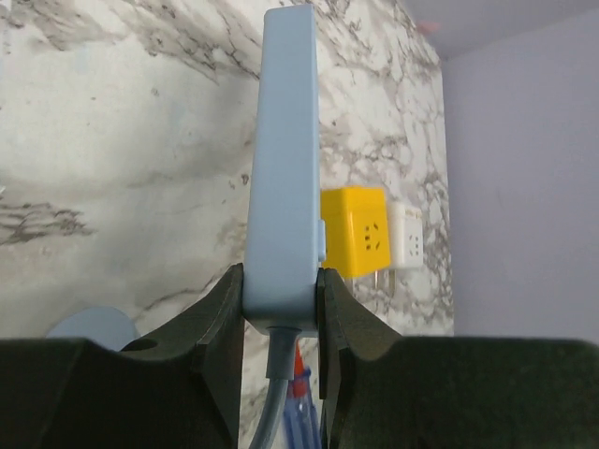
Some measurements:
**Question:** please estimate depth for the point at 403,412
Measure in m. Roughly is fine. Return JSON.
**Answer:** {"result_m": 0.04}

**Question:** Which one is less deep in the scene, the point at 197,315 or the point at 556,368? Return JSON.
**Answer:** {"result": "point at 556,368"}

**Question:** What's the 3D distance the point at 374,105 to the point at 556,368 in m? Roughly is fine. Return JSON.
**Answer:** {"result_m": 0.41}

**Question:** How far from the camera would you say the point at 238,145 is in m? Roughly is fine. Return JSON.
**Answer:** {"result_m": 0.24}

